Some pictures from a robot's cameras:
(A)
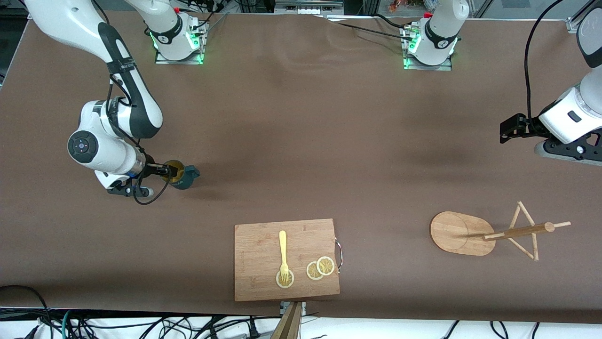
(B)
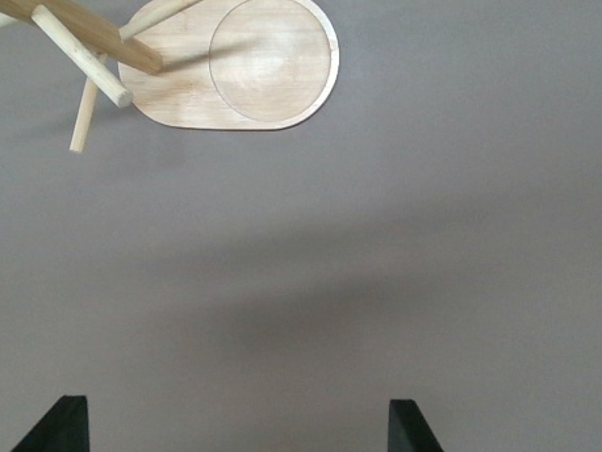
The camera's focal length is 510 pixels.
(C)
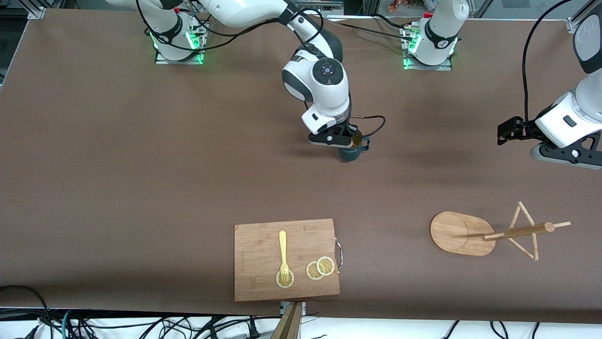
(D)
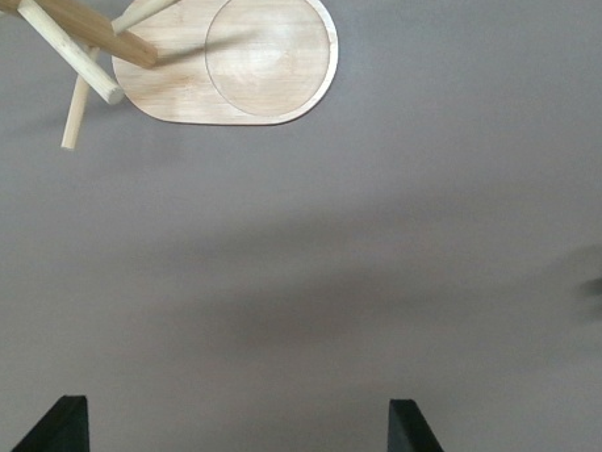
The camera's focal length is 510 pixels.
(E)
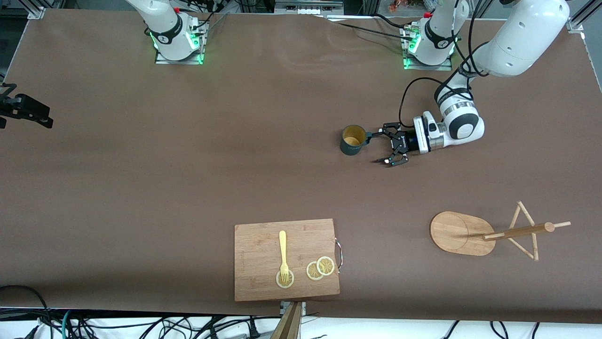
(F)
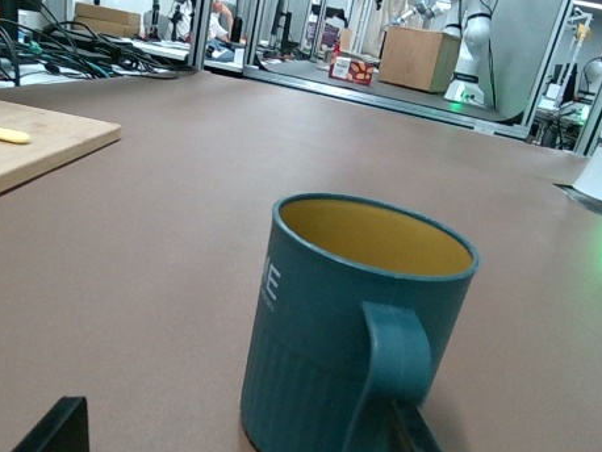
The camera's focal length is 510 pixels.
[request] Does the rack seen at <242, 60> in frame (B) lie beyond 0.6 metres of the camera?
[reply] No
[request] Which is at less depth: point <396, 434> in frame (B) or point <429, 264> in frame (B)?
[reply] Point <396, 434> in frame (B) is the nearer one.
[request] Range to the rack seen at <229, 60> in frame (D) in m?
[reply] I'd say 0.483 metres.
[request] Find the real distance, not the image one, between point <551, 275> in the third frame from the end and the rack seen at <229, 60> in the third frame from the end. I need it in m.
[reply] My estimate is 0.389 metres.
